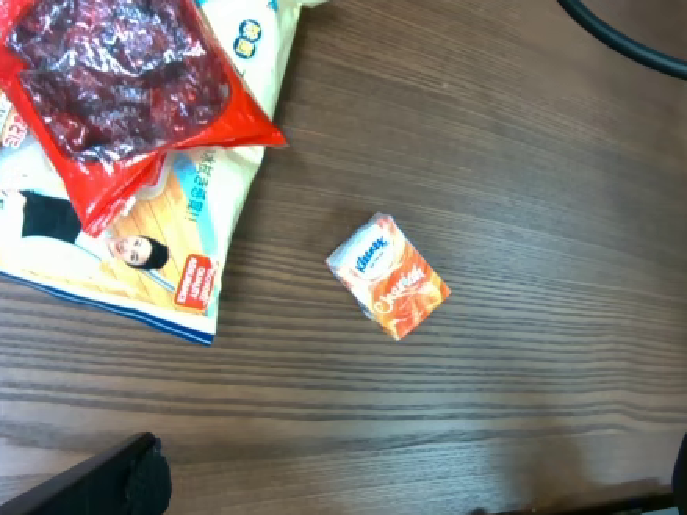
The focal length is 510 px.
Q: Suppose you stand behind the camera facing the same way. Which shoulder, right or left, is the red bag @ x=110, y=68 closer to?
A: left
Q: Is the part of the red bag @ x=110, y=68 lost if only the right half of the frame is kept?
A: yes
